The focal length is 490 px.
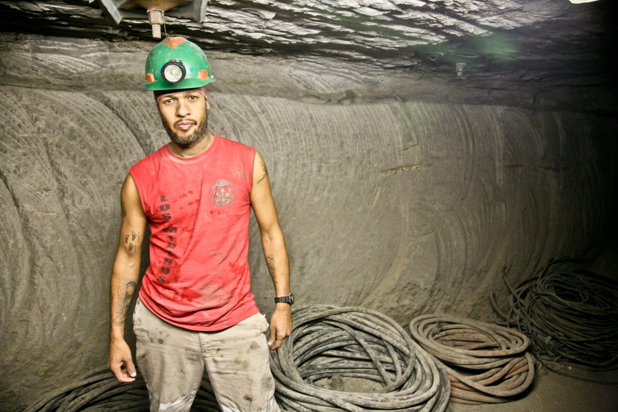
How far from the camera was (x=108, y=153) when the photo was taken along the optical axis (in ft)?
7.95

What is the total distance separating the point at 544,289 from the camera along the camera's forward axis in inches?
156

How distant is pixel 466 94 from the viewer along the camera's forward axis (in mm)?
3777

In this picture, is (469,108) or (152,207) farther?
(469,108)

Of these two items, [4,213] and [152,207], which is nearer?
[152,207]

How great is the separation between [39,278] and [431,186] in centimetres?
250

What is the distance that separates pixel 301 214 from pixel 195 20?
127 cm

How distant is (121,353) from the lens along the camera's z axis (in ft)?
6.10

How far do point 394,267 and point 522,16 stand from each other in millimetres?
1758

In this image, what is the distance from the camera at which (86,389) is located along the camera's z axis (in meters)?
2.52

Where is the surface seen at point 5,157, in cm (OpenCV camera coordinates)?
(-138, -22, 223)

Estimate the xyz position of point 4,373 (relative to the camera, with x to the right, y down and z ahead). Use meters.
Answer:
(-1.44, 0.80, 2.32)

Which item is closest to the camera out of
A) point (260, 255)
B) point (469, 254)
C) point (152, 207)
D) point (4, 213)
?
point (152, 207)

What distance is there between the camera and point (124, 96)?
8.16 ft

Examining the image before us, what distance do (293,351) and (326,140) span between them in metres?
1.29

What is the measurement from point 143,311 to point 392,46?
1968 mm

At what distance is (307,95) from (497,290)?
88.0 inches

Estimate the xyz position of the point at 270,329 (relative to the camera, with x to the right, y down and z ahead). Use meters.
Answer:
(-0.15, 0.49, 1.94)

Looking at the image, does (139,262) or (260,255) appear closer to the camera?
(139,262)

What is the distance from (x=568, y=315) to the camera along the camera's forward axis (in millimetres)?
3727

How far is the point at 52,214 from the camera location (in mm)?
2336

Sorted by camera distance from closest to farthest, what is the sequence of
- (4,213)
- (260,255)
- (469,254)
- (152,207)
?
(152,207), (4,213), (260,255), (469,254)

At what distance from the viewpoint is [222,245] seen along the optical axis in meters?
1.84
